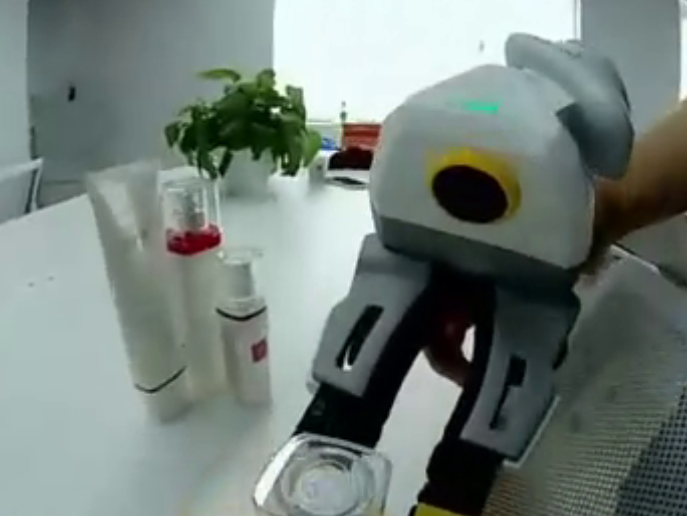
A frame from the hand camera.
The surface at 125,63 and the surface at 254,470 sit about 3262 millimeters from each other.
Subtracting the depth of the surface at 454,348 from that of the surface at 270,157 gives 856 millimeters.
The surface at 87,129 is farther from the camera than the surface at 254,470 by 2608 millimeters.
The 3D distance between the surface at 57,105 and the surface at 454,348 comes to 3860 millimeters.
The z-distance from the camera to the surface at 314,414 is 143 millimeters.
In camera coordinates, the surface at 125,63 has a depth of 2628 millimeters.
Looking through the camera, the surface at 57,105 is about 2843 millimeters away.
The real-world distance between the surface at 87,129 and the surface at 270,157 is approximately 2702 millimeters.
